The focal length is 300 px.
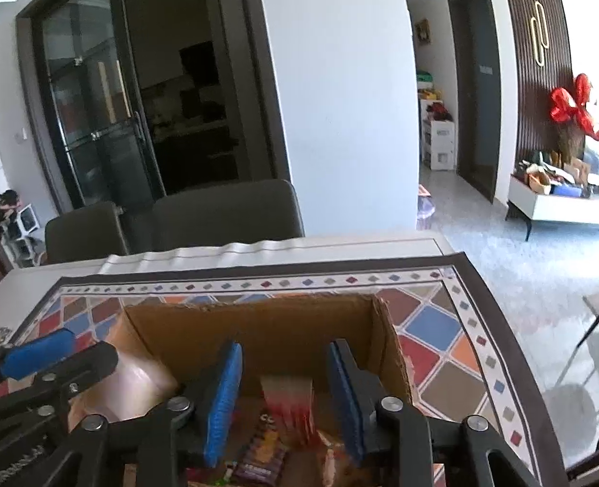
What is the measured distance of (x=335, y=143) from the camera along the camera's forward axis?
1.244 m

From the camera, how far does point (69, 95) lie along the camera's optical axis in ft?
3.968

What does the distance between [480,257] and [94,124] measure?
2.503 meters

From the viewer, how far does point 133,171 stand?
1.479 m

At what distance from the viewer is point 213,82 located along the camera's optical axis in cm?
291.8

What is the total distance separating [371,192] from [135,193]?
1.316m

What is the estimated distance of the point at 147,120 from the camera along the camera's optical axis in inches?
52.46

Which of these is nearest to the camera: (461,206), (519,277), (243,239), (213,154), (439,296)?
(439,296)

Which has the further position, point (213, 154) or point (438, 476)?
point (213, 154)

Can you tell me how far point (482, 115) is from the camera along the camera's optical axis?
96.84 inches

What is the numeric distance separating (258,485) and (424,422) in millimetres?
234

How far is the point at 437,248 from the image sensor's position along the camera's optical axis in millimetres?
534

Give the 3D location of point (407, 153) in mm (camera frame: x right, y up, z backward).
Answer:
(488, 411, -1246)

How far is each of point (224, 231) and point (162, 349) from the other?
0.420 metres

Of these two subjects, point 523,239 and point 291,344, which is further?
point 523,239

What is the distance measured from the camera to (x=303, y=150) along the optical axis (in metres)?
1.266

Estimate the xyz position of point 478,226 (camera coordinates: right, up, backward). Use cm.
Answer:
(138.6, 15.5, -200.4)
